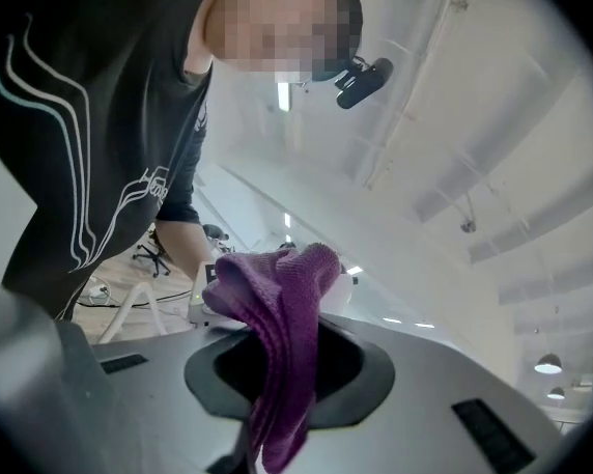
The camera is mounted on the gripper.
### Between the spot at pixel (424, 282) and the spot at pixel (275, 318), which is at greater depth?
the spot at pixel (424, 282)

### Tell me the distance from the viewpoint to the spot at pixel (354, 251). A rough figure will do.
2.5 m

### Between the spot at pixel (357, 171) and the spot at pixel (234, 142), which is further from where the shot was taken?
the spot at pixel (234, 142)

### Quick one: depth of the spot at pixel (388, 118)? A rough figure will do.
1.6 m

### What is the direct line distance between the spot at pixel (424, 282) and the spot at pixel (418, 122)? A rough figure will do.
2.5 m

